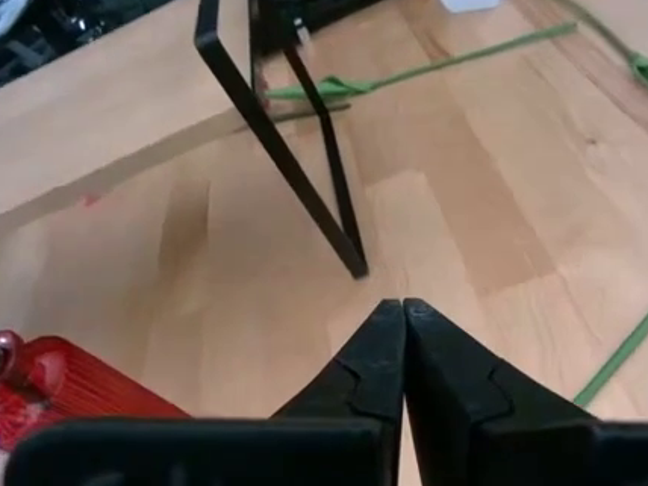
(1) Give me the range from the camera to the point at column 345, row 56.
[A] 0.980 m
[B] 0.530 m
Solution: B
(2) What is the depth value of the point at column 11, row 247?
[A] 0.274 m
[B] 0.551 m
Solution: B
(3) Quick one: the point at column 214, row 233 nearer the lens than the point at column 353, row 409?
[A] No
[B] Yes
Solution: A
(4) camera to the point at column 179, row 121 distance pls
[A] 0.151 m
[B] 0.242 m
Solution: B
